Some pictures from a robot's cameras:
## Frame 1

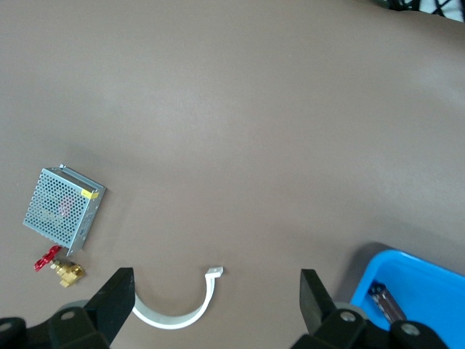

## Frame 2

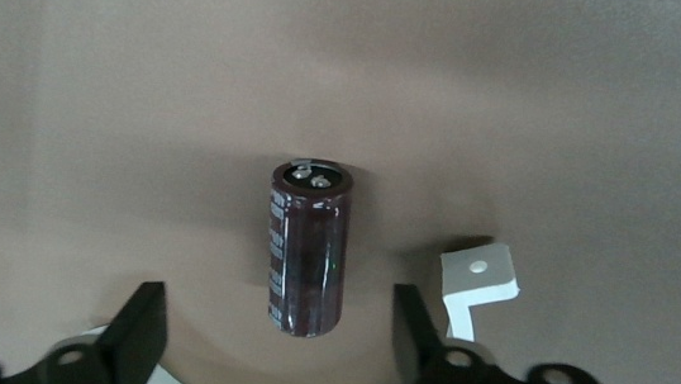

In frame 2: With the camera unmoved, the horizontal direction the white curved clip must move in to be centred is left.
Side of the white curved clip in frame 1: left.
